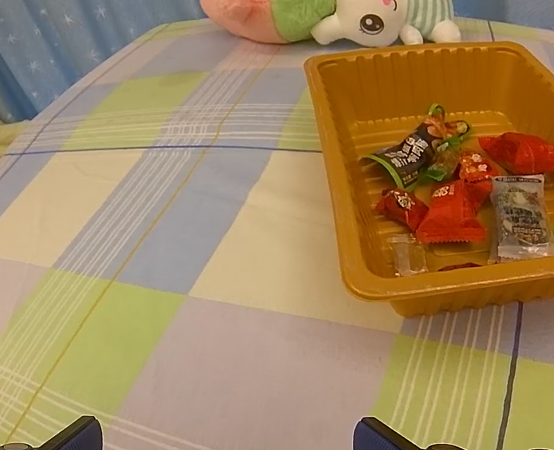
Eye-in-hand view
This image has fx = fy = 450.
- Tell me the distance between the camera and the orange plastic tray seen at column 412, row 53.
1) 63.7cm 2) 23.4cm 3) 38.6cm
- 3) 38.6cm
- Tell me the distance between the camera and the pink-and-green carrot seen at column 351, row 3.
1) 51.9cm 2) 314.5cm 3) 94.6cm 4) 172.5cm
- 1) 51.9cm
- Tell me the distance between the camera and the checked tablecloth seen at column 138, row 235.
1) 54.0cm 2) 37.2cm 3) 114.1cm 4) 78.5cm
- 2) 37.2cm
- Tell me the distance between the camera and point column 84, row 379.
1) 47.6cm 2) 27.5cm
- 2) 27.5cm
